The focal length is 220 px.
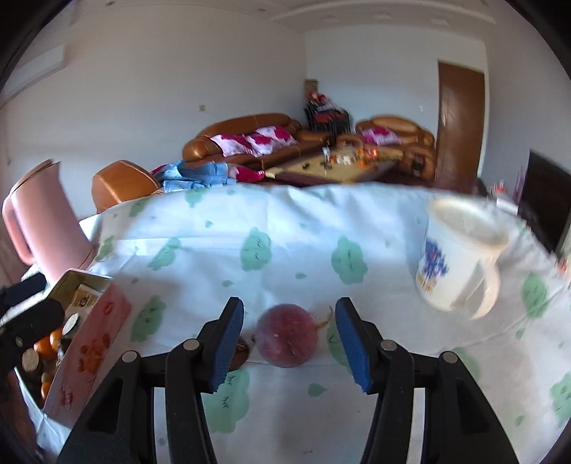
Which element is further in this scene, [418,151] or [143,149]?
[418,151]

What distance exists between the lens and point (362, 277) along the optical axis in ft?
0.797

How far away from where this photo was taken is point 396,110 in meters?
2.964

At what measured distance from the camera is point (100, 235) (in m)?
0.339

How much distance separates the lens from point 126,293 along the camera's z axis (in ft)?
0.780

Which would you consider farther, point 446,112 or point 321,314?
point 446,112

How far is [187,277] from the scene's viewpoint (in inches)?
10.20

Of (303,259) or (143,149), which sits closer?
(303,259)

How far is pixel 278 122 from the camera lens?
3.029m

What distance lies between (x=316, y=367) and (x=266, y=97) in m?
3.807

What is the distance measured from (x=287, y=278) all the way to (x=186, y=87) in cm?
293.0

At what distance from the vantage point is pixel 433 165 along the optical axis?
237.5cm

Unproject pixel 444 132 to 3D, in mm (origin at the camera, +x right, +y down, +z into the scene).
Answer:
(2679, -1944, 2653)

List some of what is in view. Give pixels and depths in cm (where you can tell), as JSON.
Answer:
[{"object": "purple plum", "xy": [287, 336], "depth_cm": 14.5}, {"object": "worktop", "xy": [285, 250], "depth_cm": 28.8}, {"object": "white mug", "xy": [460, 257], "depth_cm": 14.6}, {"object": "pink box", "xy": [93, 342]}]

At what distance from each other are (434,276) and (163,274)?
1.081 feet

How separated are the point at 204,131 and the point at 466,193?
371.5 centimetres

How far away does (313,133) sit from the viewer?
3140 millimetres

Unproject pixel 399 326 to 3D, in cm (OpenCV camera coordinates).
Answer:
(10.9, 7.8, 18.3)
